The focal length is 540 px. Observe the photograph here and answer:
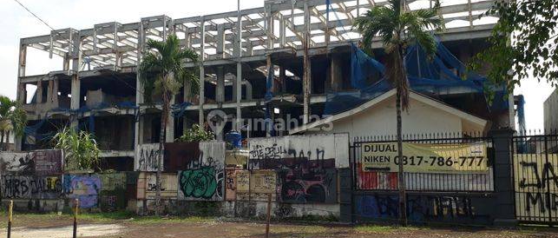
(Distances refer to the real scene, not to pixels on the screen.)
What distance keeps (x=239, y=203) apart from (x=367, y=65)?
11.4m

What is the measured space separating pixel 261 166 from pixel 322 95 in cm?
1344

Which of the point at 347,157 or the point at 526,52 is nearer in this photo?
the point at 526,52

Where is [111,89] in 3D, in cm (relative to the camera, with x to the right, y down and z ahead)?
(-1402, -251, 4466)

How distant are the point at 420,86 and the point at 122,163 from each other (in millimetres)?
25595

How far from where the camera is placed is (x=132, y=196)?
77.2 ft

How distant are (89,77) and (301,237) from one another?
3154cm

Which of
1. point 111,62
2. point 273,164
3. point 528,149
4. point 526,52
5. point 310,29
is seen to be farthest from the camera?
point 111,62

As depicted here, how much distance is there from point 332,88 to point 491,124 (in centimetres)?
1050

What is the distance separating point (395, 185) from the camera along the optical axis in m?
17.1

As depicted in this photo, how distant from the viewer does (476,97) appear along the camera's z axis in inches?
1155

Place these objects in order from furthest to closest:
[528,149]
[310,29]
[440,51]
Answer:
[310,29], [440,51], [528,149]

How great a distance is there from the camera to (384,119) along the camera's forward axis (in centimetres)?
2377

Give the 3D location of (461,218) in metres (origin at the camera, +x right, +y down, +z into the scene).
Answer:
(5.39, 2.94, 15.94)

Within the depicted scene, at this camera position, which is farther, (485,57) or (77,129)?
(77,129)

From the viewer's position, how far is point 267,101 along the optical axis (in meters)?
33.1

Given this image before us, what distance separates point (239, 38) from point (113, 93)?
15.5 meters

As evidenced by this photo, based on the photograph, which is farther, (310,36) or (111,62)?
(111,62)

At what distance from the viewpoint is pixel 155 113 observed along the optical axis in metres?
39.3

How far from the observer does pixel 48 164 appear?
24776mm

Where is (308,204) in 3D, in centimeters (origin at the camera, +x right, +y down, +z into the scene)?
(102, 296, 1858)

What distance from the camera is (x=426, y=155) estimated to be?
55.0 feet

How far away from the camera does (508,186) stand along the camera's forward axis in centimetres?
1519
